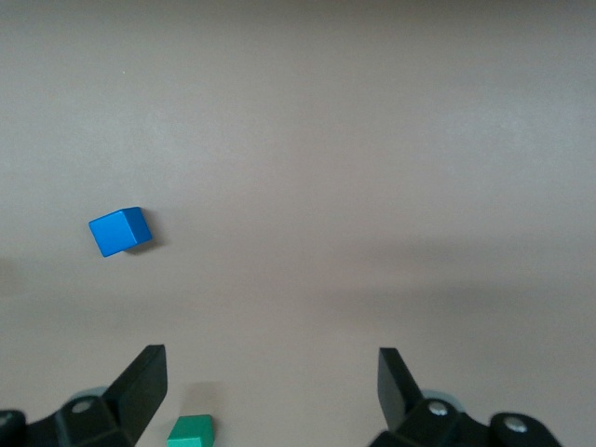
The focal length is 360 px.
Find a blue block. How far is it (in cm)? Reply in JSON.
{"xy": [121, 230], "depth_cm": 45.5}
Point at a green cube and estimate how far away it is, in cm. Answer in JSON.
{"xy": [193, 430], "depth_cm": 51.1}
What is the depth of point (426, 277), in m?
0.515
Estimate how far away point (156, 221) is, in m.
0.507
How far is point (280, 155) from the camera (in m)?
0.497
